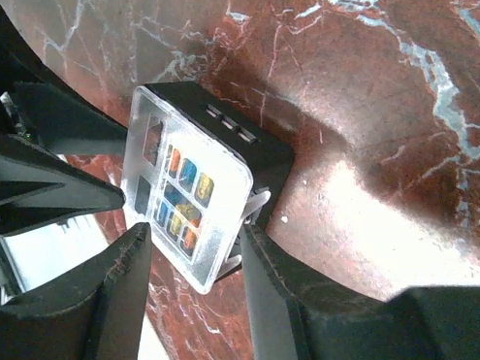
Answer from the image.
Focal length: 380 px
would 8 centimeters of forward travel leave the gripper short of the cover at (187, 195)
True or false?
false
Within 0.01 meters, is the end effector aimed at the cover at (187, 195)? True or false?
false
